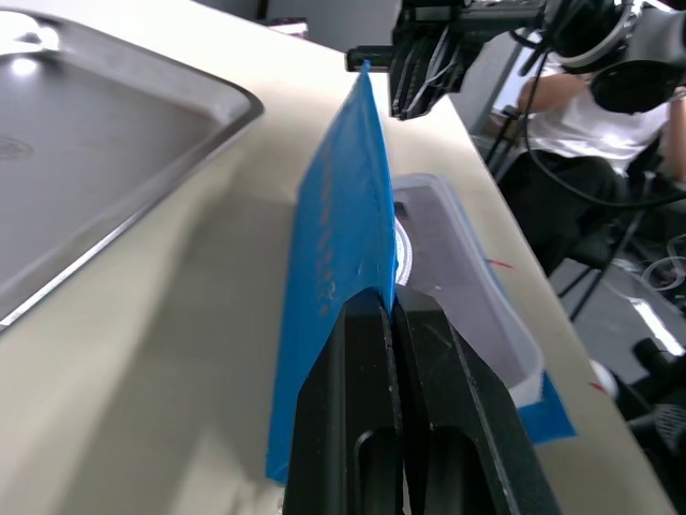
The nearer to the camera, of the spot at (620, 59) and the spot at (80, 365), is the spot at (80, 365).
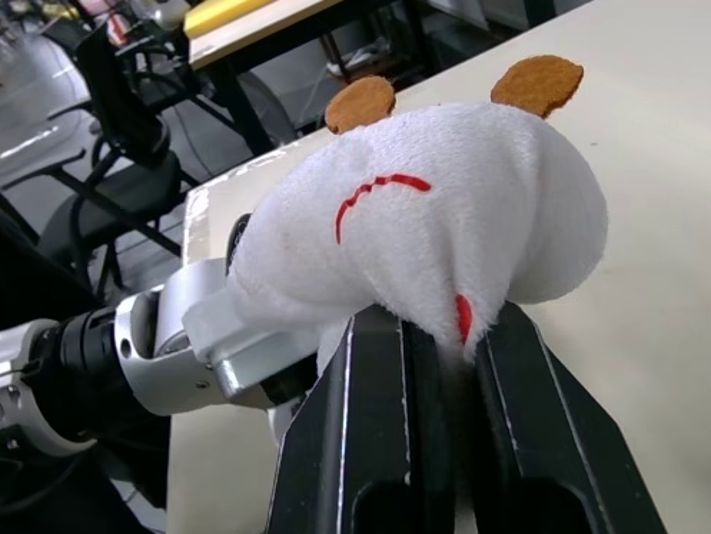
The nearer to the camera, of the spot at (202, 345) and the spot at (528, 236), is the spot at (528, 236).
